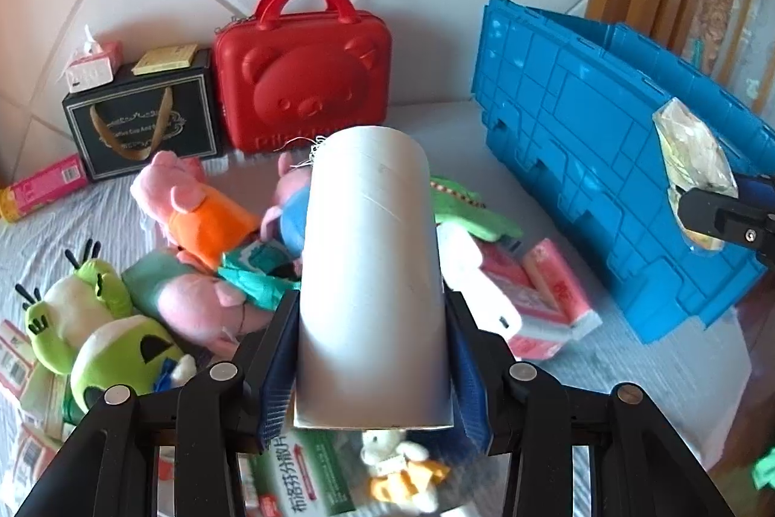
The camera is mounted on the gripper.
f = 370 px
What's the minimum gripper opening that fits around the white cylinder at x=373, y=350?
(A) 8 millimetres
(B) 41 millimetres
(C) 23 millimetres
(D) 13 millimetres
B

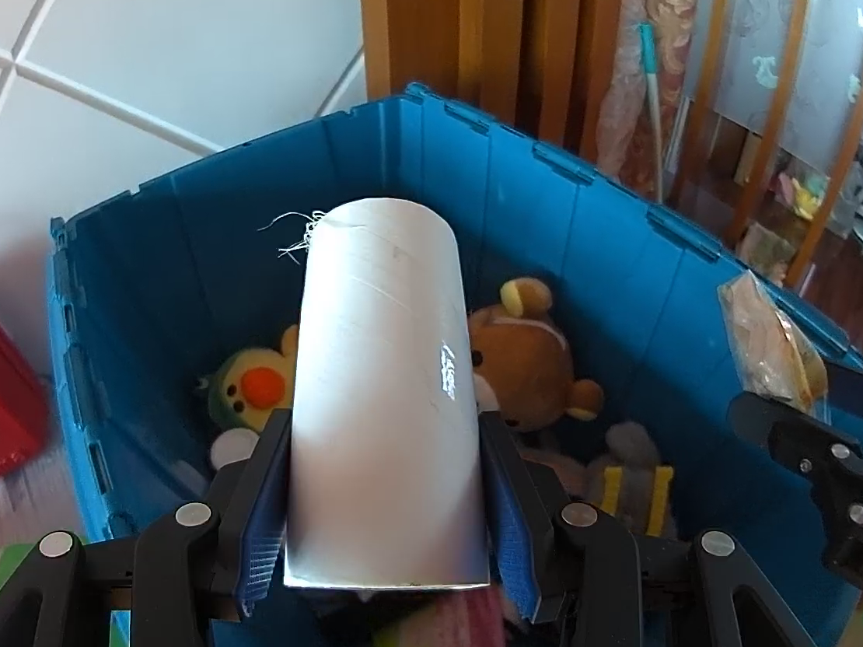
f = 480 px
What's the minimum gripper opening that fits around the smooth white roll at x=386, y=491?
(A) 68 millimetres
(B) 112 millimetres
(C) 185 millimetres
(D) 41 millimetres
D

